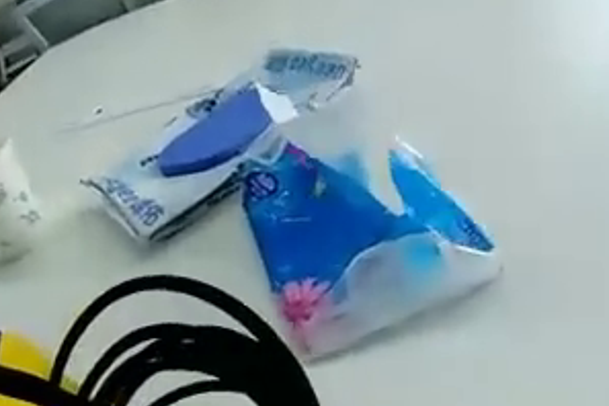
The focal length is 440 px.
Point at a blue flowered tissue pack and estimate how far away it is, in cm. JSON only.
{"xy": [351, 265], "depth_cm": 17.9}
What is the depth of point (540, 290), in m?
0.20
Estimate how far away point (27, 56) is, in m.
2.19
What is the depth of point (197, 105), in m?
0.37
